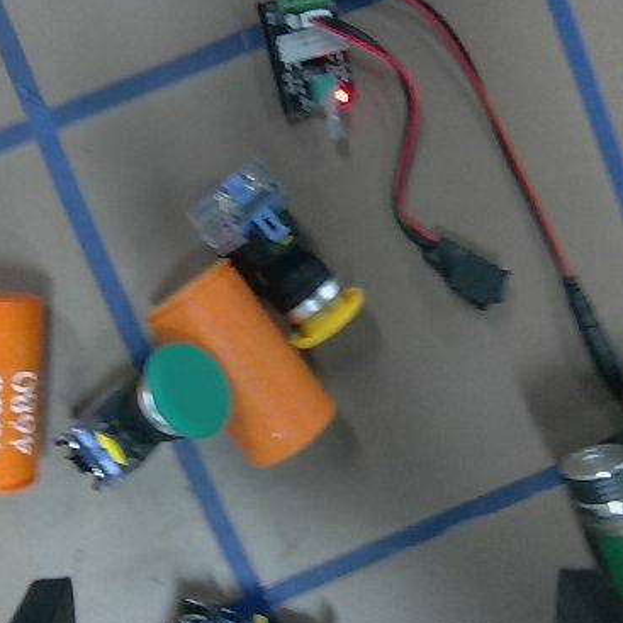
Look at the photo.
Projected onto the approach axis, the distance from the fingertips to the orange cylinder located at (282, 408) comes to 176 mm.
